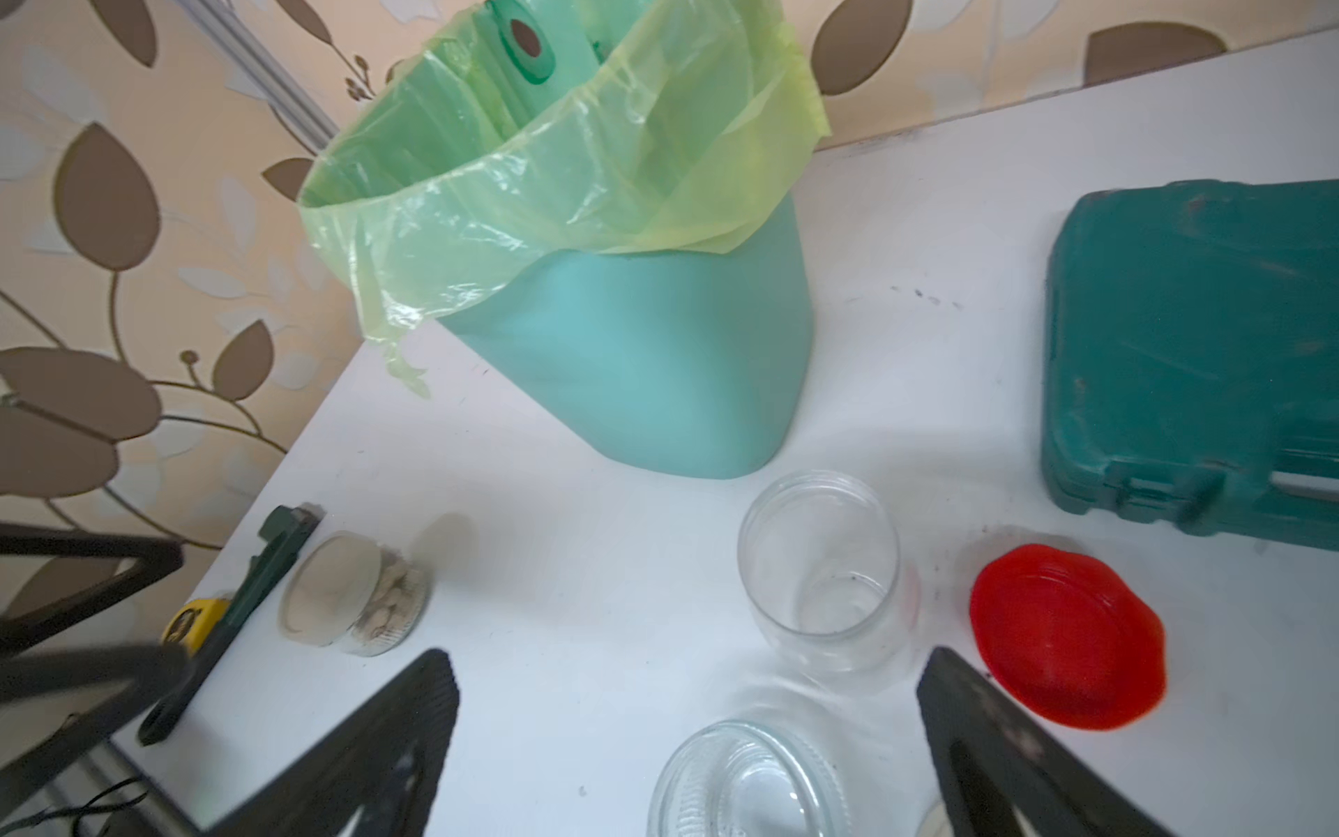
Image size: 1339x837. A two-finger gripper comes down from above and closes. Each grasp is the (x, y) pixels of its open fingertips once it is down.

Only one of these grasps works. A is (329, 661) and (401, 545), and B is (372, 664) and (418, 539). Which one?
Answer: A

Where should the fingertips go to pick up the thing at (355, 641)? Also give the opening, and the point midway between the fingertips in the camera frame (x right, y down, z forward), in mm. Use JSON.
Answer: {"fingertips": [[322, 654], [384, 537]], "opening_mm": 90, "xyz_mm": [-274, 144, 393]}

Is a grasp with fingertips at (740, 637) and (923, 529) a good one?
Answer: Yes

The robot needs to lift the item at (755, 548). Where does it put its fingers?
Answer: [[729, 612], [918, 520]]

